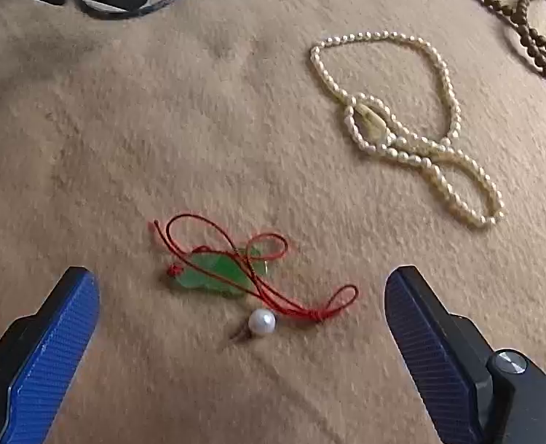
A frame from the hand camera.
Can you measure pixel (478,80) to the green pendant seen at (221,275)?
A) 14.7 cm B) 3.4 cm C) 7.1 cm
A) 14.7 cm
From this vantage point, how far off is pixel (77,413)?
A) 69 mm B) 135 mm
B) 135 mm
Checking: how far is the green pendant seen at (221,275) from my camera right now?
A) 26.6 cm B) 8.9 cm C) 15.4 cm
C) 15.4 cm
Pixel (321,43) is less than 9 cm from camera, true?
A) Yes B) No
B) No
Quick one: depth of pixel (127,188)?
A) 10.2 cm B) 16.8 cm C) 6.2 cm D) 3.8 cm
B) 16.8 cm
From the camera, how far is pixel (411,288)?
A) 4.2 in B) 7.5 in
A) 4.2 in
